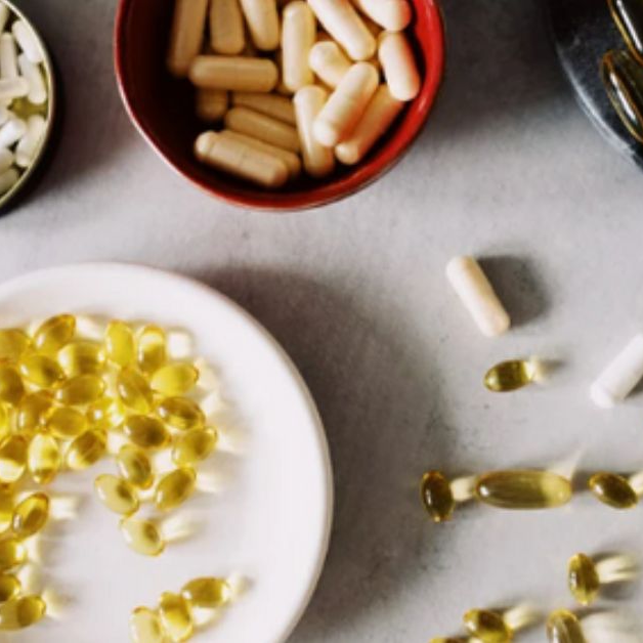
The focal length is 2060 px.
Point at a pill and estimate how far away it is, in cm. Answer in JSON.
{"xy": [522, 489], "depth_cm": 49.6}
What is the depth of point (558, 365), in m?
0.504
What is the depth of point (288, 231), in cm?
50.2
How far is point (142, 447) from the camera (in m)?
0.494
